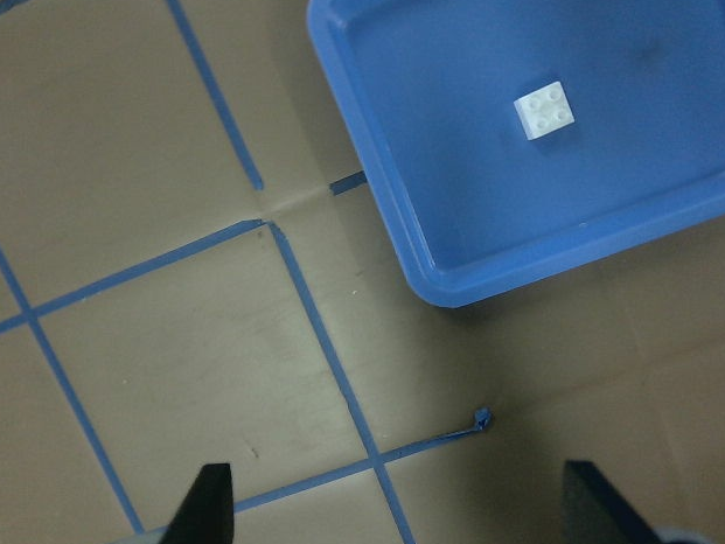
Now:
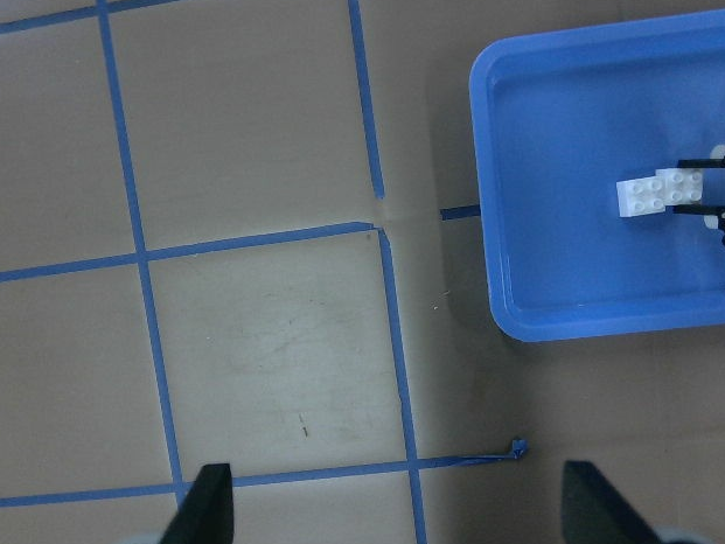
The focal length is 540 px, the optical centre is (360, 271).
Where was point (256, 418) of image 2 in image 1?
[200, 452]
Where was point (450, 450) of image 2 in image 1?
[411, 436]
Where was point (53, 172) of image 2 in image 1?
out of view
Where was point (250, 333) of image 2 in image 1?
[167, 367]
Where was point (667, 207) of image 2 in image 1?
[574, 116]
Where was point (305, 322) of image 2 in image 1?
[220, 342]
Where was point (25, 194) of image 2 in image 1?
out of view
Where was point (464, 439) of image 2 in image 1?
[421, 422]
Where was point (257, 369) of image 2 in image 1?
[186, 402]
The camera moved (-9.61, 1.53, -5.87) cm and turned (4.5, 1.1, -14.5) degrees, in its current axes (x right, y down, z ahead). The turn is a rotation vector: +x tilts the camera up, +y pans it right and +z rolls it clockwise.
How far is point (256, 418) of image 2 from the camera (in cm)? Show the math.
In image 1: (200, 452)
Lens distortion: small
With the camera's turn undone = (200, 452) rotated by (-4.5, -1.1, 14.5) degrees = (137, 452)
Shift in x = 137 − 256 = -119 px
Pixels from centre = 137 − 360 = -223 px
Depth = (focal length × move right − pixels from centre × move ahead) ÷ shift = (540 × (-9.61) − (-223) × (-5.87)) ÷ (-119) = (-5189.4 − 1309.01) ÷ (-119) = -6498.41 ÷ (-119) = 54.6 cm
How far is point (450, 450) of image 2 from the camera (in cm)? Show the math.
In image 1: (411, 436)
Lens distortion: small
With the camera's turn undone = (411, 436) rotated by (-4.5, -1.1, 14.5) degrees = (352, 490)
Shift in x = 352 − 450 = -98 px
Pixels from centre = 352 − 360 = -8 px
Depth = (focal length × move right − pixels from centre × move ahead) ÷ shift = (540 × (-9.61) − (-8) × (-5.87)) ÷ (-98) = (-5189.4 − 46.96) ÷ (-98) = -5236.36 ÷ (-98) = 53.4 cm
